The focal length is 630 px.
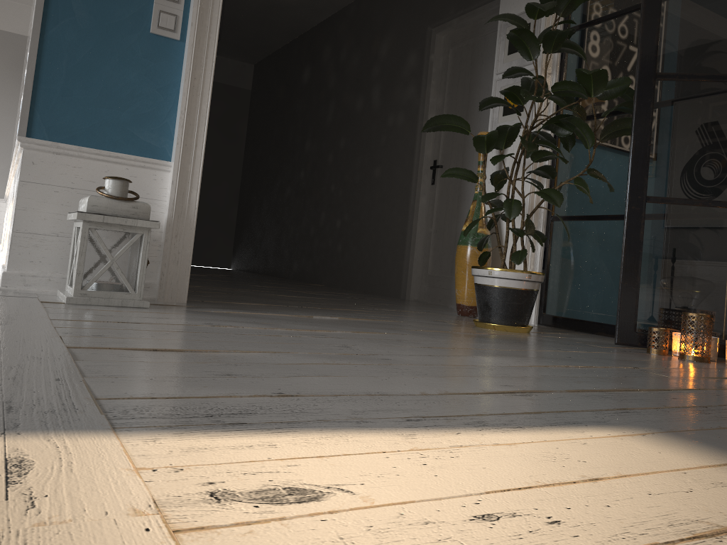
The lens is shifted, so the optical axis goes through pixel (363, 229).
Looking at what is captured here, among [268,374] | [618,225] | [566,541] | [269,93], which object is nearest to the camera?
[566,541]

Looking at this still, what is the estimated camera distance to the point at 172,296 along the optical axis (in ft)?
8.78

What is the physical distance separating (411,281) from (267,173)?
11.9ft

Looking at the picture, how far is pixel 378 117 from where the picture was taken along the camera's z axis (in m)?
5.87

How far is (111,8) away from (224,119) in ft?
21.3

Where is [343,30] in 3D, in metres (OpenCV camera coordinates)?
(-0.22, -2.13, 6.74)

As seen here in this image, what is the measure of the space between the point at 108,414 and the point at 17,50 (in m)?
8.21

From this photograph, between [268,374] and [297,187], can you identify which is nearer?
[268,374]

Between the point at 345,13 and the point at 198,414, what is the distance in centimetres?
638

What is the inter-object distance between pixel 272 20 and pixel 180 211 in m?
5.26

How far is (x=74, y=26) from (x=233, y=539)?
2.49 metres

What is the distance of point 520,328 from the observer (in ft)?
9.77

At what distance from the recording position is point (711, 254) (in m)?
2.69

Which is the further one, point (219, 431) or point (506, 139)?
point (506, 139)

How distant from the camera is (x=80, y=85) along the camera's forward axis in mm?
2526

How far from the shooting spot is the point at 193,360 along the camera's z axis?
136cm

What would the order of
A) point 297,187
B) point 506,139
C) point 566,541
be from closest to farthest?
point 566,541, point 506,139, point 297,187

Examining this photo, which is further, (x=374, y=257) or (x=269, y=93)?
(x=269, y=93)

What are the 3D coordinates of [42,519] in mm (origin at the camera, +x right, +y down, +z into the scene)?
(-267, 241, 522)

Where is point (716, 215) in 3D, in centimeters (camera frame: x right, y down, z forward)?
(151, -6, 269)

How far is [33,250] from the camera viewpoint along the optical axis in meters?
2.44

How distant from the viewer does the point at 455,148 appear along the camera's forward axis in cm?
501

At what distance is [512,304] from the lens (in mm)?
2973
